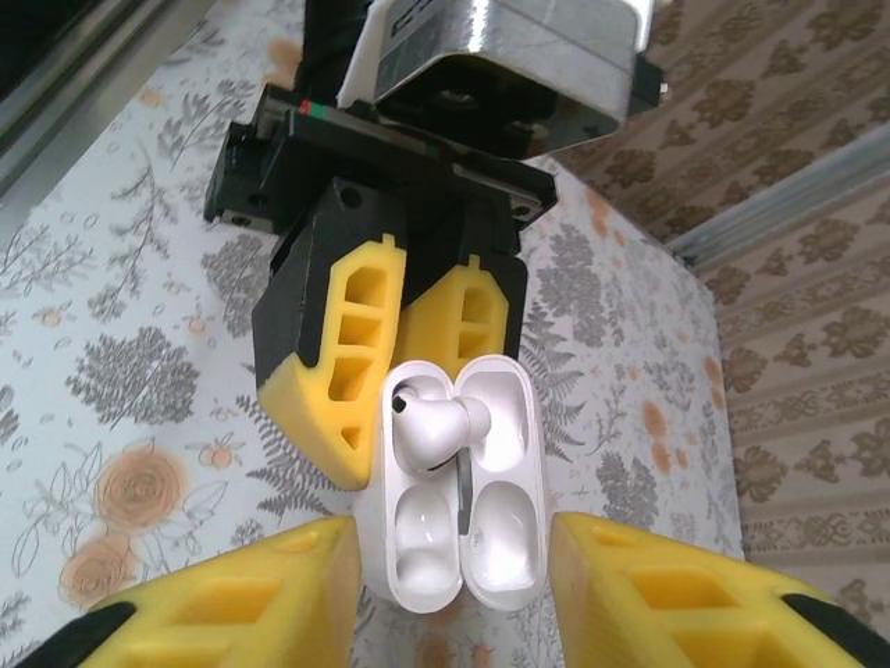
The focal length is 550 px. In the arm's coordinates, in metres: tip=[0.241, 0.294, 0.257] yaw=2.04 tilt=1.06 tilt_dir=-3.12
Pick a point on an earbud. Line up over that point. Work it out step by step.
Earbud: at (440, 425)
Where the gripper would land: (373, 553)
Gap right in the image ≈ 0.008 m
Gap up in the image ≈ 0.026 m
Image right, in the arm's axes = (cos(yaw), sin(yaw)) = (cos(2.04), sin(2.04)) = (-0.452, 0.892)
Image up, in the arm's axes = (-sin(yaw), cos(yaw)) = (-0.892, -0.452)
Move = gap right * image right + gap up * image up = 0.008 * (-0.452, 0.892) + 0.026 * (-0.892, -0.452) = (-0.027, -0.005) m
New position = tip + move = (0.241, 0.294) + (-0.027, -0.005) = (0.214, 0.289) m
Length of the move = sqrt((-0.027)^2 + (-0.005)^2) = 0.027 m
Lined up before the move (within 0.02 m)? 0.027 >= 0.02, so no
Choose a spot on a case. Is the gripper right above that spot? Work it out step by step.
Case: at (479, 564)
Where the gripper would land: (373, 553)
Gap right in the image ≈ 0.026 m
Gap up in the image ≈ -0.001 m
Image right, in the arm's axes = (cos(yaw), sin(yaw)) = (cos(2.04), sin(2.04)) = (-0.452, 0.892)
Image up, in the arm's axes = (-sin(yaw), cos(yaw)) = (-0.892, -0.452)
Move = gap right * image right + gap up * image up = 0.026 * (-0.452, 0.892) + (-0.001) * (-0.892, -0.452) = (-0.011, 0.024) m
New position = tip + move = (0.241, 0.294) + (-0.011, 0.024) = (0.230, 0.318) m
Length of the move = sqrt((-0.011)^2 + 0.024^2) = 0.026 m
Lined up (within 0.02 m)? 0.026 >= 0.02, so no
